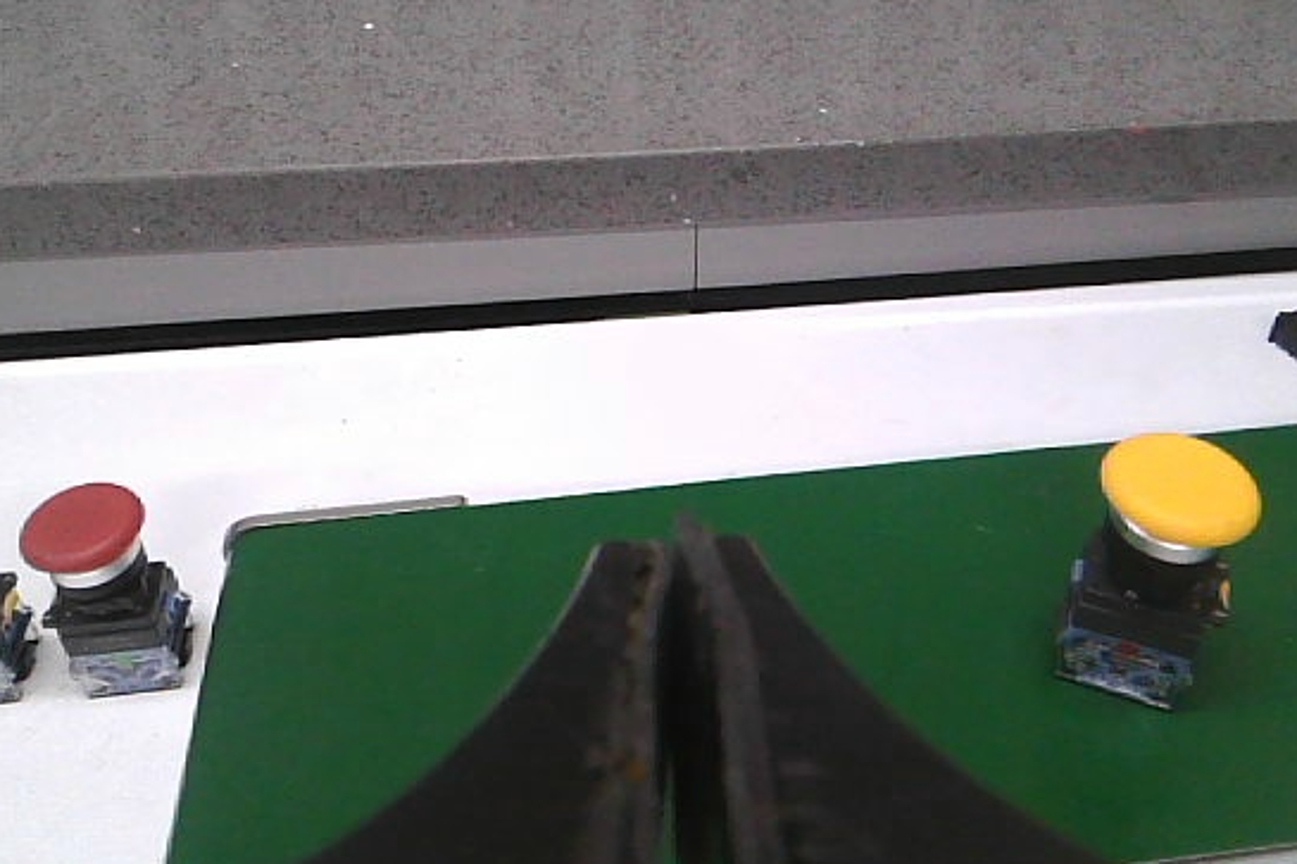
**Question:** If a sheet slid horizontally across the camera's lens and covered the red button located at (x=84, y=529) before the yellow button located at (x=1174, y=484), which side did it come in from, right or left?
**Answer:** Left.

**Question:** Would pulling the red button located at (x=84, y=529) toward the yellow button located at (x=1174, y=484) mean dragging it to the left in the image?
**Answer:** No.

